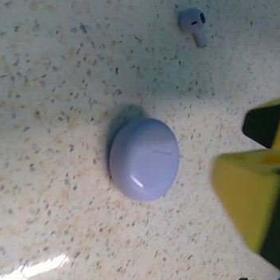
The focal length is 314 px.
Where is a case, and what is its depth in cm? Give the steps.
Pixel: (144, 159)
Edge pixels: (144, 118), (144, 201)
Apparent size = 201 - 118 = 83 px
Real size ≈ 4.8 cm
Distance = focal length × real size / apparent size = 314 × 4.8 / 83 = 18.2 cm
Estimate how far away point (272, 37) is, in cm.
30.5
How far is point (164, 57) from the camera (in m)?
0.203
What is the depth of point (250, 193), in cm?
11.7
